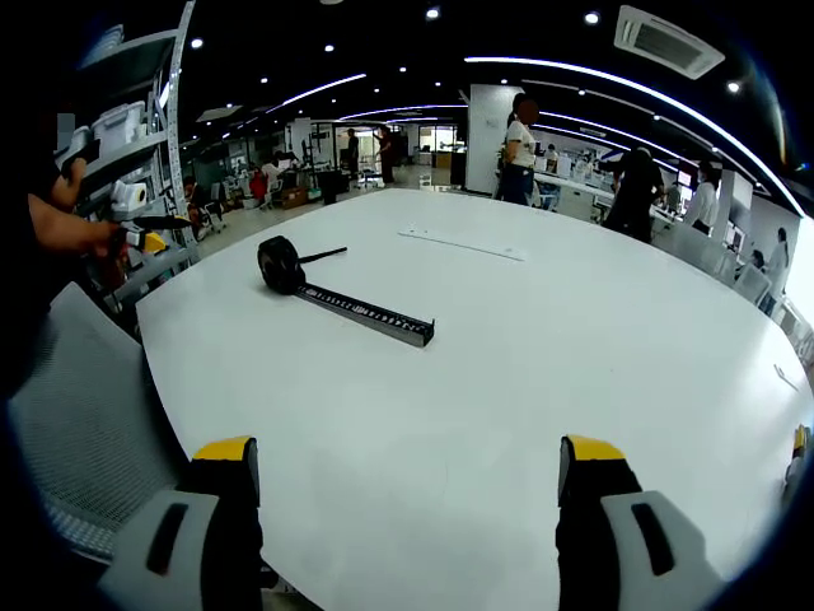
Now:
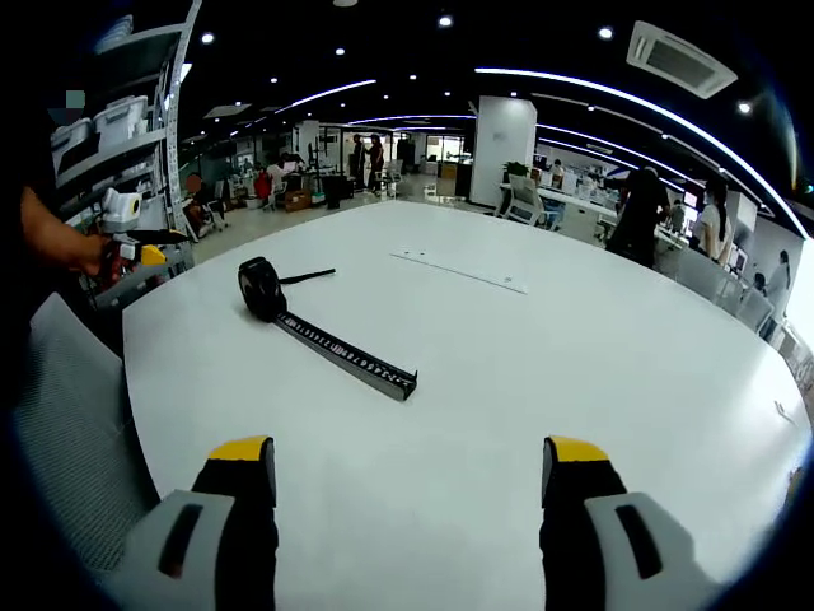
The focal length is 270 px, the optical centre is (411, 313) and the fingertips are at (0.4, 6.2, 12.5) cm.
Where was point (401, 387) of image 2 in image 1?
[420, 334]
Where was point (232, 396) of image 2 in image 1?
[259, 358]
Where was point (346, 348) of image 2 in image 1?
[367, 307]
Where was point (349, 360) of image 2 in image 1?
[370, 317]
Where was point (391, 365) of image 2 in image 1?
[410, 318]
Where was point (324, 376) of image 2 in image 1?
[346, 335]
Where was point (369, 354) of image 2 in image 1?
[389, 311]
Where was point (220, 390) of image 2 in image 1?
[246, 355]
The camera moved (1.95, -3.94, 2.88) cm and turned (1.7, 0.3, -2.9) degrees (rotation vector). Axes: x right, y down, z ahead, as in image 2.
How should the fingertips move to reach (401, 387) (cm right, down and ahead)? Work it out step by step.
In image 1: (420, 334)
Lens distortion: small
With the camera's turn undone = (420, 334) rotated by (-1.7, -0.3, 2.9) degrees = (417, 342)
Disparity in y = 342 - 387 = -45 px
Pixels from centre = 342 - 313 = 29 px
Depth = (focal length × move down - pixels from centre × move ahead) / disparity = (270 × (-3.94) - 29 × 2.88) / (-45) = (-1063.8 - 83.52) / (-45) = -1147.32 / (-45) = 25.5 cm
Right of the camera ≈ -0.9 cm
Down from the camera ≈ 7.2 cm
Offset = (right, down, depth) - fingertips = (-0.9, 7.2, 25.5) - (0.4, 6.2, 12.5) = (-1.3, 1.0, 13.0) cm
Between the fingers? no
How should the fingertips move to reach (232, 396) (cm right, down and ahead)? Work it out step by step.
In image 1: (259, 358)
Lens distortion: too large to triangulate
Estimated depth ≈ 24.3 cm
Right of the camera ≈ -20.0 cm
Down from the camera ≈ 9.3 cm
Offset = (right, down, depth) - fingertips = (-20.0, 9.3, 24.3) - (0.4, 6.2, 12.5) = (-20.4, 3.1, 11.8) cm
Between the fingers? no
